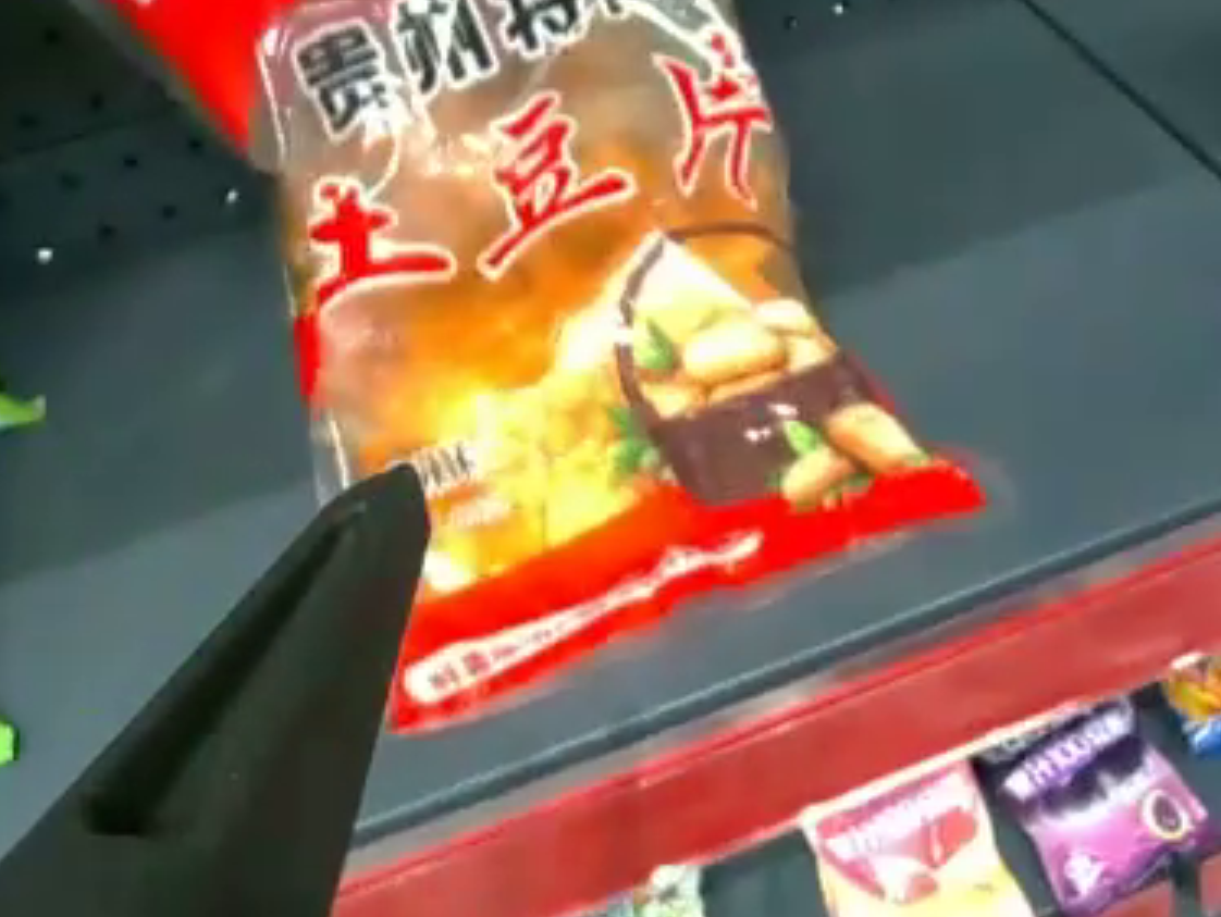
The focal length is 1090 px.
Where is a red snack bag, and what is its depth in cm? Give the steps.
Location: (497, 109)
Endpoints: (298, 322), (772, 127)
Size in the image = sqrt((772 - 298)**2 + (322 - 127)**2) = 513 px
Actual size ~ 14.3 cm
Distance from the camera = focal length * actual size / size in the image = 1090 * 14.3 / 513 = 30.4 cm
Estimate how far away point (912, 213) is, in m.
0.407
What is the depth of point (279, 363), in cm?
39.8
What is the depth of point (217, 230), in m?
0.447
